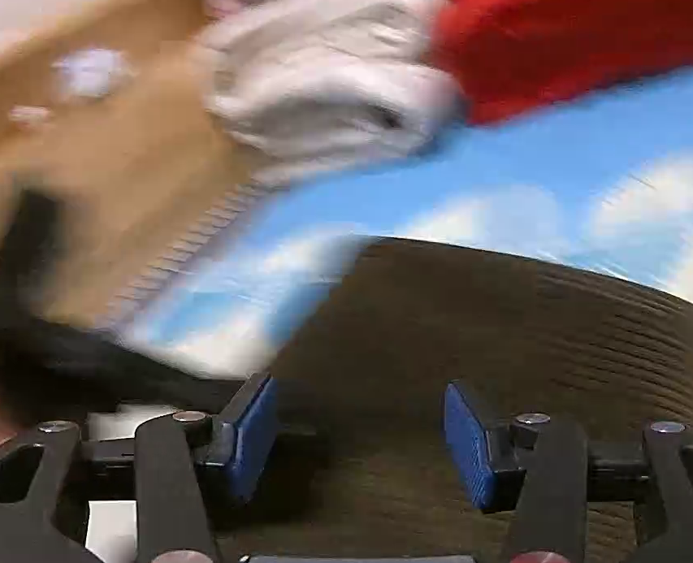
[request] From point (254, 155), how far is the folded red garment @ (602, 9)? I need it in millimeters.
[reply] Around 910 mm.
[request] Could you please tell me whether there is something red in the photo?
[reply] Yes, there is.
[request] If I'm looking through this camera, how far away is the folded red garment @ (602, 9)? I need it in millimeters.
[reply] Around 823 mm.
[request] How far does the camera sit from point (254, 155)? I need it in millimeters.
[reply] Around 1471 mm.
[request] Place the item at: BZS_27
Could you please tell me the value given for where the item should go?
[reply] The item should go to BZS_27.
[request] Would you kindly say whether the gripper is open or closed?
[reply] It is open.
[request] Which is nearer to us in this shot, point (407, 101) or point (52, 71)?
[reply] Point (407, 101).
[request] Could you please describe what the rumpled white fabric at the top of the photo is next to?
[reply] The rumpled white fabric is next to a red item.
